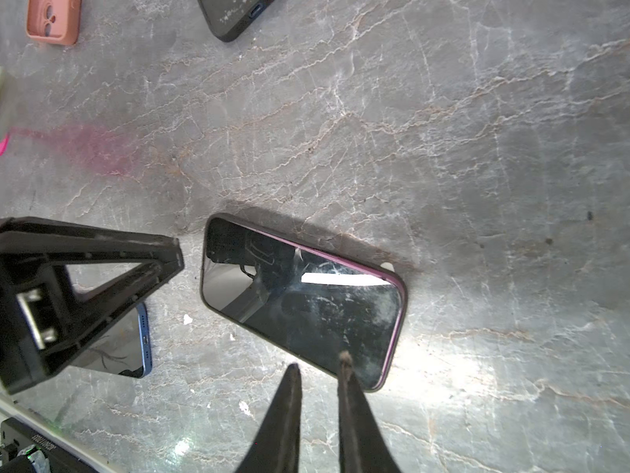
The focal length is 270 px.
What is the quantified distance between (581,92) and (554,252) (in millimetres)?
73

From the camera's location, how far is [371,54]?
0.525 ft

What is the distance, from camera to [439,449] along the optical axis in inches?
6.36

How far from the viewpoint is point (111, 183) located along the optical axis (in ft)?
0.881

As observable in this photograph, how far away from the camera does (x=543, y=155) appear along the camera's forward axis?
13.1 cm

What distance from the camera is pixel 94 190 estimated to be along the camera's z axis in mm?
280

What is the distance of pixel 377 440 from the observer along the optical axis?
0.209 feet

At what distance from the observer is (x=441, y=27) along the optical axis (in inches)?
5.68

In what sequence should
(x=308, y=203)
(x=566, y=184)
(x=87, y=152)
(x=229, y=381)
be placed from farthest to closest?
(x=87, y=152)
(x=229, y=381)
(x=308, y=203)
(x=566, y=184)

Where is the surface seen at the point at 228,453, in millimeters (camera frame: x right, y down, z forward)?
(-72, 169, 230)

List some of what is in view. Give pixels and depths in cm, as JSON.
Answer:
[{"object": "blue-edged phone", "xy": [143, 339], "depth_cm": 25.5}, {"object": "empty pink case", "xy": [52, 22], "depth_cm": 28.8}]

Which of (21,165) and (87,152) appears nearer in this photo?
(87,152)

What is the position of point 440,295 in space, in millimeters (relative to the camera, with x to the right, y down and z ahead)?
(72, 32, 155)

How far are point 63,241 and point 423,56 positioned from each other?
210 mm

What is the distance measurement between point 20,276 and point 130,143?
0.172 m

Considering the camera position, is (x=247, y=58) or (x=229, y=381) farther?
(x=229, y=381)

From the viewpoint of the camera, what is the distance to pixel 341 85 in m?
0.169

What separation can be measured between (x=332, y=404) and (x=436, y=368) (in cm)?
7.5
